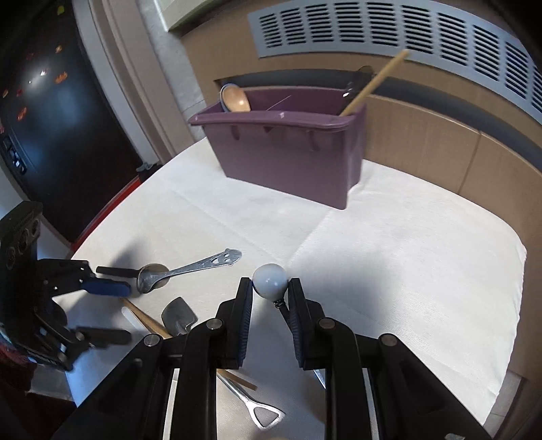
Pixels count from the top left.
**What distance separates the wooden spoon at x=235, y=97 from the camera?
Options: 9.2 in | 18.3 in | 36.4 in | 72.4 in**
9.2 in

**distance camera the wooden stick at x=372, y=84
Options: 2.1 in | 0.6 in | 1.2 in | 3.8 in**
3.8 in

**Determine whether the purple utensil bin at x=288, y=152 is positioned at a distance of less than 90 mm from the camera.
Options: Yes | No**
No

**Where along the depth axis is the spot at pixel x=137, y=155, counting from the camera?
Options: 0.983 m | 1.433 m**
1.433 m

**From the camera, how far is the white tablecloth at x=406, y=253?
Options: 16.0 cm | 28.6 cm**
16.0 cm

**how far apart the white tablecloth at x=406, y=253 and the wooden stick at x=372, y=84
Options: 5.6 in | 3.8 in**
5.6 in

